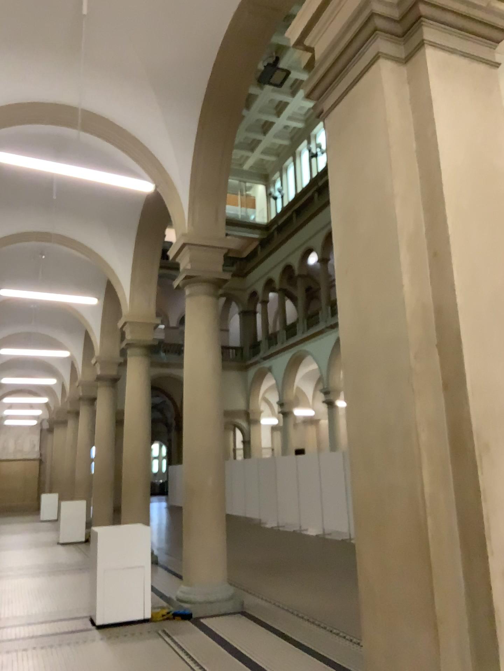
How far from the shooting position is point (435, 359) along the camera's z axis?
9.34ft

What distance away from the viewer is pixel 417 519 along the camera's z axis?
107 inches

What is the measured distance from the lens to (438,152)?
309cm

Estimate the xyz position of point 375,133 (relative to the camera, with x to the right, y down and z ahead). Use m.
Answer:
(0.71, -1.16, 3.26)

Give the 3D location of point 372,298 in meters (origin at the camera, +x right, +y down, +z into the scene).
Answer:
(0.67, -0.20, 3.18)

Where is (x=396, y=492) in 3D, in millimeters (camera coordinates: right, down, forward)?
(739, 822, 2912)

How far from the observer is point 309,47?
395 centimetres

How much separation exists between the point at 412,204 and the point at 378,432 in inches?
49.9

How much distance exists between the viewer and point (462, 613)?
8.42 feet

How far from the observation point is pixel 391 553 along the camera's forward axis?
290cm

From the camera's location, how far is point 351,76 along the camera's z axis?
354 cm

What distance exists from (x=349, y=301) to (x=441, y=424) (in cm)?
95

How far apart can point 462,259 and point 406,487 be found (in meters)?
1.20

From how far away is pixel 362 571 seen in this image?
3.04 meters

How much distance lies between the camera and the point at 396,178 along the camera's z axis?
10.3ft

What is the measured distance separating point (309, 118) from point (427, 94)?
1023 millimetres
